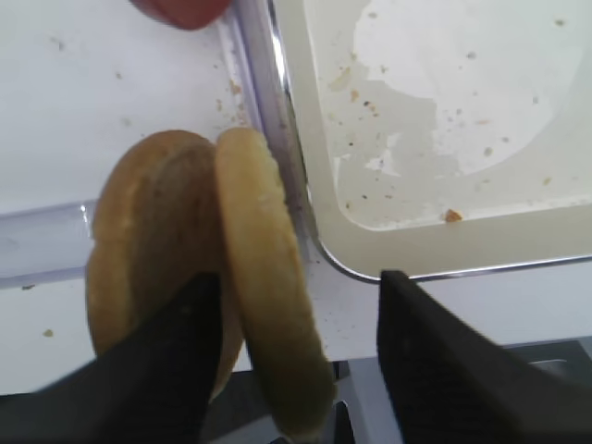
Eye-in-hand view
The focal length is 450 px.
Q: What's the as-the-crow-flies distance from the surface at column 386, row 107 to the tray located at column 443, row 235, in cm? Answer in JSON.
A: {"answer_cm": 5.8}
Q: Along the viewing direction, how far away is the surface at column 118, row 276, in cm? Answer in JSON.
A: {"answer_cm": 10.6}
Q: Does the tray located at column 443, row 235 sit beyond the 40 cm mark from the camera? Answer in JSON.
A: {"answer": false}
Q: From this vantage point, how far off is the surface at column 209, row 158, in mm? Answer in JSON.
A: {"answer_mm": 151}
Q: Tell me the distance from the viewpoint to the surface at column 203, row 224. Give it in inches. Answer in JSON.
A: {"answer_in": 5.8}
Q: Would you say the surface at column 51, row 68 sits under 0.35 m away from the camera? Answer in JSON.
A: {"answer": true}
